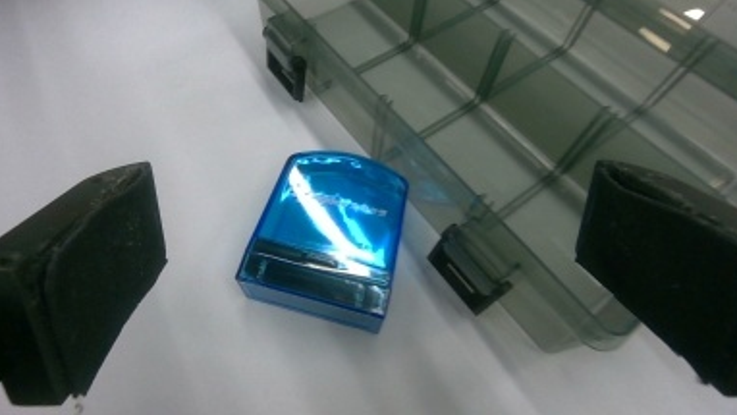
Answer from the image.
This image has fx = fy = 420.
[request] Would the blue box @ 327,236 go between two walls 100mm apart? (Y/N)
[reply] Y.
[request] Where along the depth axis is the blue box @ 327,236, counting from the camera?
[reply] 0.146m.
